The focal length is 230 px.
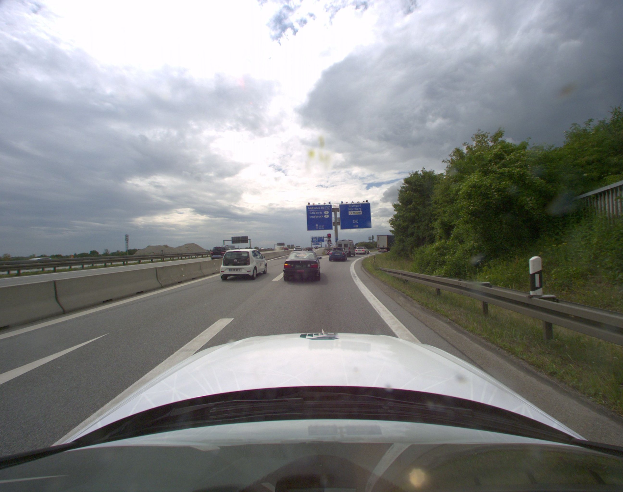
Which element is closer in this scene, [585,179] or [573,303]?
[573,303]

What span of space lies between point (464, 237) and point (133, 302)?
1417 cm

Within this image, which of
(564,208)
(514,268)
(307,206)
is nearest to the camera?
(514,268)

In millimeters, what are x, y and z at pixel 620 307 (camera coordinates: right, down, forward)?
(5725, 1174, 4379)

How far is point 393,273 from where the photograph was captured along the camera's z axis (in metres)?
10.2

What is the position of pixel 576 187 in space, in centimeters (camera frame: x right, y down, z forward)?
(1010, -218, 904)

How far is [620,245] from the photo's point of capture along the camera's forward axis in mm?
4670

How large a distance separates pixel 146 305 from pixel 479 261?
12.7 meters

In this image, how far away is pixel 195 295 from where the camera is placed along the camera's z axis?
25.2 ft

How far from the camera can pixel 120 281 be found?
7505 millimetres

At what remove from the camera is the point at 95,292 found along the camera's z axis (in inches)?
261

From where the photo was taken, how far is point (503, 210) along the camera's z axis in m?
9.56

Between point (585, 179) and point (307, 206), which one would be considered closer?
point (585, 179)

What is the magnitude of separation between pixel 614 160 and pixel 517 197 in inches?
146

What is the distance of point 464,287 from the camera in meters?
5.09

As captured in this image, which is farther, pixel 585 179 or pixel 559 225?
pixel 585 179

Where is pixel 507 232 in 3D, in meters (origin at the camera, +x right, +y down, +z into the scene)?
(8.03, -0.51, 9.73)

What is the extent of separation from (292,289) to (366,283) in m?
3.20

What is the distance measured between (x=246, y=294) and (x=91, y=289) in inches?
166

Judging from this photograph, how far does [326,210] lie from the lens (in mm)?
52156

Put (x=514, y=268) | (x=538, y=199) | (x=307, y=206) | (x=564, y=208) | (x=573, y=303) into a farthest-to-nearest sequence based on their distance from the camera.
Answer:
(x=307, y=206) → (x=564, y=208) → (x=538, y=199) → (x=514, y=268) → (x=573, y=303)

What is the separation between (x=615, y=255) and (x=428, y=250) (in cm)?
836

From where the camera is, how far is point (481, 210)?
9.46 m
